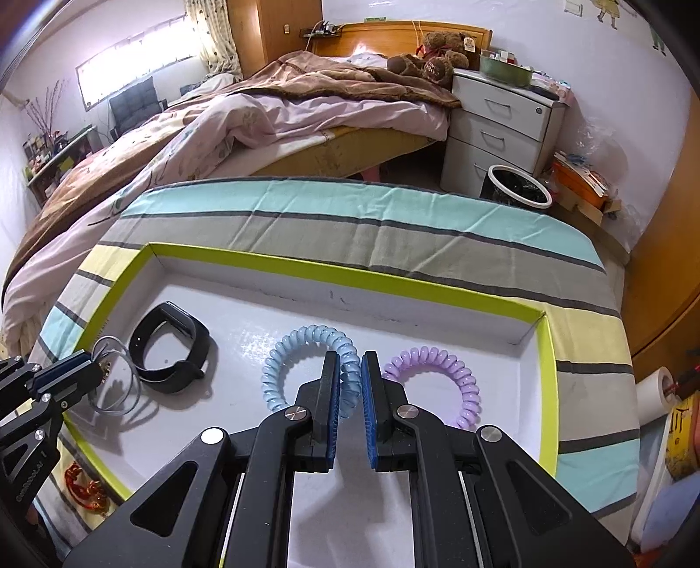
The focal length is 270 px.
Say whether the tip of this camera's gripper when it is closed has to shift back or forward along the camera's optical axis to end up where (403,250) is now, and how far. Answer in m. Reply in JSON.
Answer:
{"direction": "forward", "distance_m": 0.061}

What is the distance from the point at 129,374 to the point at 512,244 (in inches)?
12.10

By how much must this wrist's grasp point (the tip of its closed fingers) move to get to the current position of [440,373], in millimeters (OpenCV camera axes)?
(48, 6, 3)

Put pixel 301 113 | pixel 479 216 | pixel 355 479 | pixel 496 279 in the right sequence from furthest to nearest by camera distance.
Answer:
pixel 301 113, pixel 479 216, pixel 496 279, pixel 355 479

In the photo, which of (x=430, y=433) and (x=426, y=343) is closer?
(x=430, y=433)

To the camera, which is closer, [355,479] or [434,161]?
[355,479]

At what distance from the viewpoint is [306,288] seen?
156 mm

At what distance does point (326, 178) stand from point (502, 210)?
0.567ft

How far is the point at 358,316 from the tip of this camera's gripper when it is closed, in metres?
0.036

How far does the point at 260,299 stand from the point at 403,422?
0.415 ft

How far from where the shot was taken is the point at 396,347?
14.3cm

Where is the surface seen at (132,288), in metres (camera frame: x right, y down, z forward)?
(-0.169, -0.004, 0.162)

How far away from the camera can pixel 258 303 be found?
0.545 feet

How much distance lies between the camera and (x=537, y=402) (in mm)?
101

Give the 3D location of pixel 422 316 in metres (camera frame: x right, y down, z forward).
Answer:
(0.041, 0.013, 0.144)

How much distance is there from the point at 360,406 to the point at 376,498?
4.8 cm

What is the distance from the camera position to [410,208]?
217 millimetres

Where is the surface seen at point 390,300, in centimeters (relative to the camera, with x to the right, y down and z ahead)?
(2.3, 0.4, 14.4)

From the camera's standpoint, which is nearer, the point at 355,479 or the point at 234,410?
the point at 355,479

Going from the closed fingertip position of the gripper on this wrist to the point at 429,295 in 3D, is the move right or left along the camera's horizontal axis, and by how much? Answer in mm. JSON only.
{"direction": "right", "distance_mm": 41}

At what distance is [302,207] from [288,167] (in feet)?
1.693

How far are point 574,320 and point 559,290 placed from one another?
0.088 feet

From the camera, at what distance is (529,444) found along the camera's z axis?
93 mm

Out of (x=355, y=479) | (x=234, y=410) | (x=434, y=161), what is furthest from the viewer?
(x=434, y=161)

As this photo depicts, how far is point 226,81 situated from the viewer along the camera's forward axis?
164.7cm

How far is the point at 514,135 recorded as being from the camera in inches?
27.62

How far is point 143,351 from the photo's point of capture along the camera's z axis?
0.146 metres
